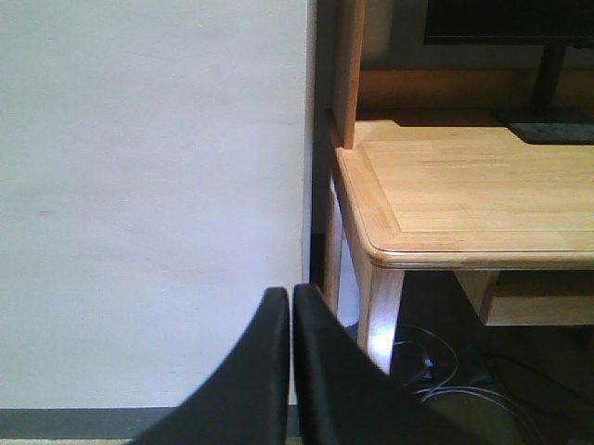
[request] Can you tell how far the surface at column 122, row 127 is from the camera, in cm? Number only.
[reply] 71.9
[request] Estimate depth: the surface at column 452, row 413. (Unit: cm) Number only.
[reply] 117.7
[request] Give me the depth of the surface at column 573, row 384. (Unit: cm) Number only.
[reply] 124.9
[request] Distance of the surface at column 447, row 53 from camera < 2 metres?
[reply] yes
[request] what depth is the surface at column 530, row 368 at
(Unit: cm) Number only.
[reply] 129.6
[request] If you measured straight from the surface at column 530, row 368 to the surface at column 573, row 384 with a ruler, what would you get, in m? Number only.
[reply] 0.107
